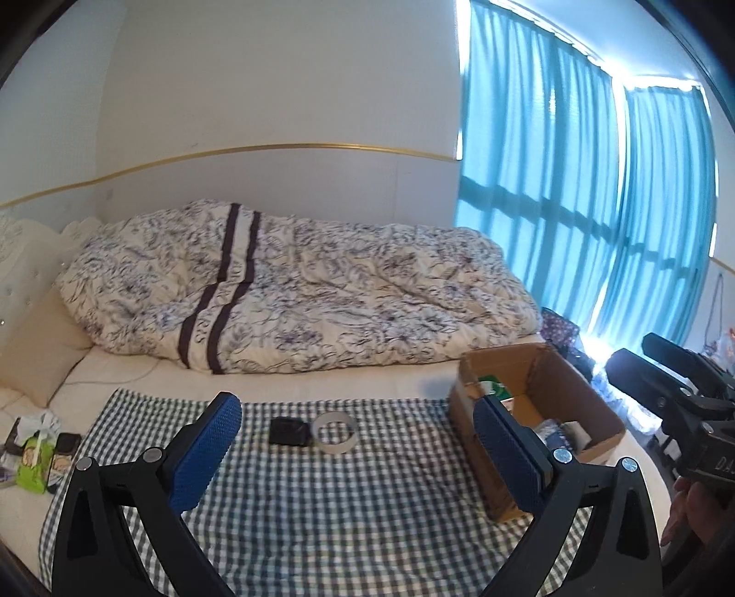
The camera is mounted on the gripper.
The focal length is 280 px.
Relative to the spot at pixel (516, 396), how far back does the spot at pixel (524, 110) sit? (Unit: cm) approx. 55.6 centimetres
How far does the spot at pixel (133, 347) lie from the point of view of this shot? (Unit: cm) approx. 60.9 centimetres
Who's closer to the camera, the spot at pixel (329, 110) or the spot at pixel (459, 464)? the spot at pixel (459, 464)
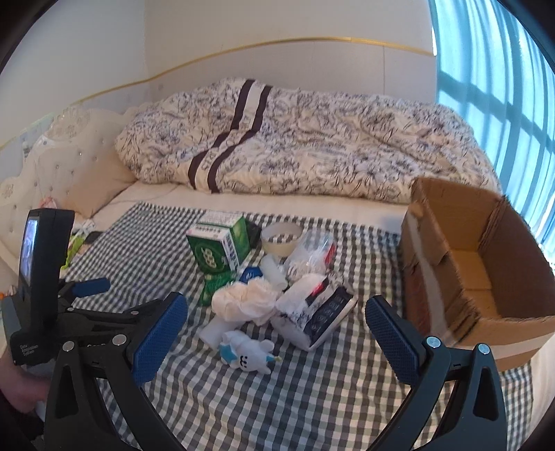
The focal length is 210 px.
Relative to the spot at pixel (286, 197), how far back does the spot at pixel (154, 84) sit? (Unit: cm) approx. 64.9 centimetres
How far does the spot at pixel (361, 367) lie from the point of view of this shot? (Unit: cm) approx. 22.1 centimetres
Who's closer to the camera, the spot at pixel (277, 373) or the spot at pixel (326, 94)? the spot at pixel (277, 373)
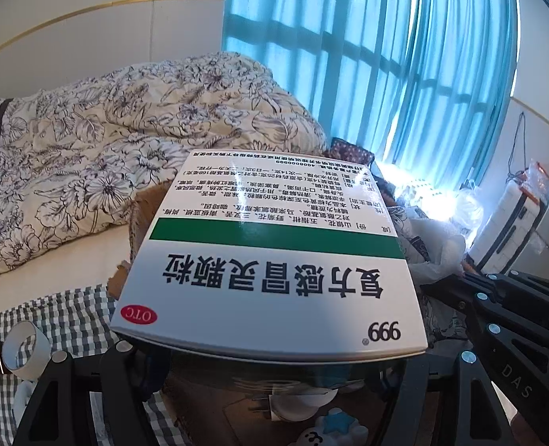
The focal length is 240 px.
Relative to the spot at pixel (287, 423), how far back does the spot at pixel (334, 77) sit? (Unit: cm) approx. 122.9 centimetres
How far does the spot at pixel (106, 226) lie from the point of view of this shot? (Unit: cm) approx. 36.7 centimetres
Who's closer to the camera, the spot at pixel (188, 29) or the spot at pixel (265, 207)? the spot at pixel (265, 207)
